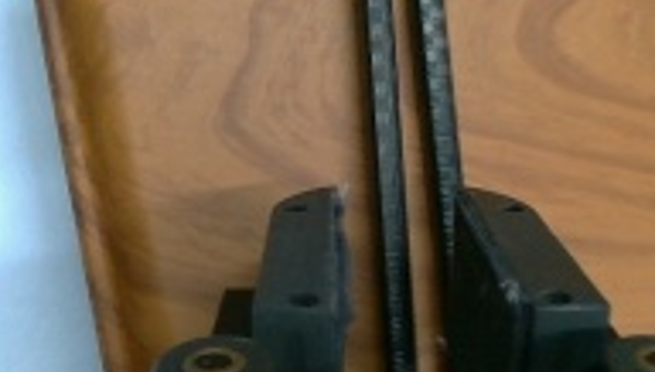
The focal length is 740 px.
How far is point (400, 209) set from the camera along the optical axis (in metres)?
0.114

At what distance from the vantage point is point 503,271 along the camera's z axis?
3.16 inches

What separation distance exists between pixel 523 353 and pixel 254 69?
0.065 metres

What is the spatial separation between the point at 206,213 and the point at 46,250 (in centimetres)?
2.3

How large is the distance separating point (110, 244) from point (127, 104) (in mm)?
21

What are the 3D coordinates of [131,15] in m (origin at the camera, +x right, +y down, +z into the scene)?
(-0.029, -0.025, 0.115)

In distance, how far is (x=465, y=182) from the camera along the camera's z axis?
4.99 inches

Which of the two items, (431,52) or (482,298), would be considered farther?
(431,52)

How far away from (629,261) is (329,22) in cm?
6.8

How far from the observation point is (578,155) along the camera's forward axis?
134mm

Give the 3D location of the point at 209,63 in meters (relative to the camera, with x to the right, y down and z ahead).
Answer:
(-0.018, -0.019, 0.117)

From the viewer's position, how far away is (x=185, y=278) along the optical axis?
10.9 cm

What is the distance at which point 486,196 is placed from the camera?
0.097 metres

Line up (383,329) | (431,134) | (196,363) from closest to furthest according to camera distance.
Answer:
1. (196,363)
2. (383,329)
3. (431,134)

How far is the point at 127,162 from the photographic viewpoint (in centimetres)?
11.0

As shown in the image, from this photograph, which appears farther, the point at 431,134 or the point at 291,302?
the point at 431,134

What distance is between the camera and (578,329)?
0.243 feet

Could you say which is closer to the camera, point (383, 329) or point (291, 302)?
point (291, 302)

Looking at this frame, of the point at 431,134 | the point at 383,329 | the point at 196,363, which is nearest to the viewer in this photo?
the point at 196,363

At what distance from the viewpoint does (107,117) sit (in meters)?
0.110

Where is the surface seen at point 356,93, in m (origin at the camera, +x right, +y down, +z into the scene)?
(0.005, -0.015, 0.124)

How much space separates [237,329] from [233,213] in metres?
0.033
